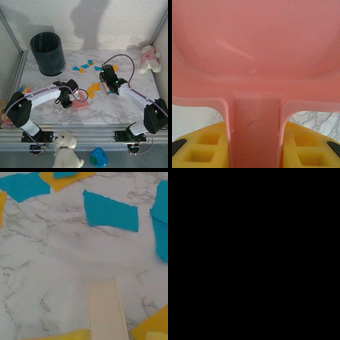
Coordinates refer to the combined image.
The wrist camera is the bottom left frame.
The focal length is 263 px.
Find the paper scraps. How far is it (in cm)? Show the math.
Position in the image: (111, 211)
Edge pixels: (85, 207), (138, 214)
Size in the image = √((138 - 85)² + (214 - 207)²) = 53 px
Actual size ≈ 6.5 cm
Depth = focal length · actual size / size in the image = 263 · 6.5 / 53 = 32.3 cm
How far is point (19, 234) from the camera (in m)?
0.296
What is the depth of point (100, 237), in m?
0.299
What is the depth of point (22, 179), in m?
0.333
